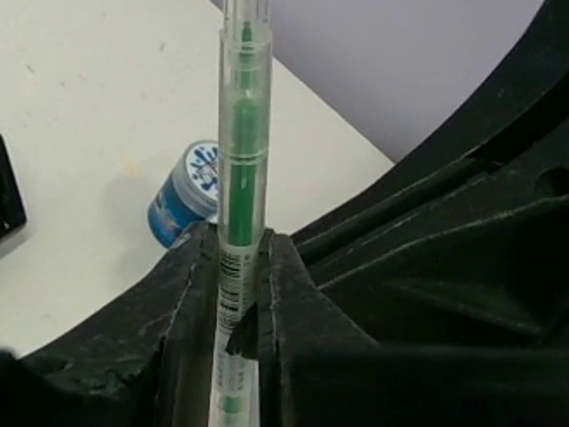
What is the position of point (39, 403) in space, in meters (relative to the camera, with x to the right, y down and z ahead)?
(-0.015, 0.012, 0.042)

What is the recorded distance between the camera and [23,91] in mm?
545

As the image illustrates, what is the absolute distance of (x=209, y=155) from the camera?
0.511m

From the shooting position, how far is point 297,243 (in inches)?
6.39

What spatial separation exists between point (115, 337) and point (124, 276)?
0.421 m

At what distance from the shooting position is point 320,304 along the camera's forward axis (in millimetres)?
101

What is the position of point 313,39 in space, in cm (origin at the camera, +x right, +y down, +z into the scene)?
(3.3, -20.2, 77.9)

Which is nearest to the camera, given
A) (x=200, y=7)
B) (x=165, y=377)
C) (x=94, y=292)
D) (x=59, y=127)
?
(x=165, y=377)

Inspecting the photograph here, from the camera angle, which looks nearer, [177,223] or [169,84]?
[177,223]

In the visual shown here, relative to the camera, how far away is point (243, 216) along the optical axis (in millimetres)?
135

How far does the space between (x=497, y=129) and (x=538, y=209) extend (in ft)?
0.079

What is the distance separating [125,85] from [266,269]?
1.737 feet

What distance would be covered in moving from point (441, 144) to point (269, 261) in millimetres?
69

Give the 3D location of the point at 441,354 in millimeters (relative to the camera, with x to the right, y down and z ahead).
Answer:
(8, 7, 35)

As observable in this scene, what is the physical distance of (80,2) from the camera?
0.648 meters

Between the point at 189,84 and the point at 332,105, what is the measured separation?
0.211 metres

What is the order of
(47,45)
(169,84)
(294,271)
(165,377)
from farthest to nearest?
(169,84), (47,45), (294,271), (165,377)

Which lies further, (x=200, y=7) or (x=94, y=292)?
(x=200, y=7)

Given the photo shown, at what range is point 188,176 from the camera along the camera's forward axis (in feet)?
1.605

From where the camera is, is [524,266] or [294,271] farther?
[524,266]

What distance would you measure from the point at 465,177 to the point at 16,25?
0.529 metres

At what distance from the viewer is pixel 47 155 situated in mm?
522

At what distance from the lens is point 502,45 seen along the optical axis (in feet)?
2.267
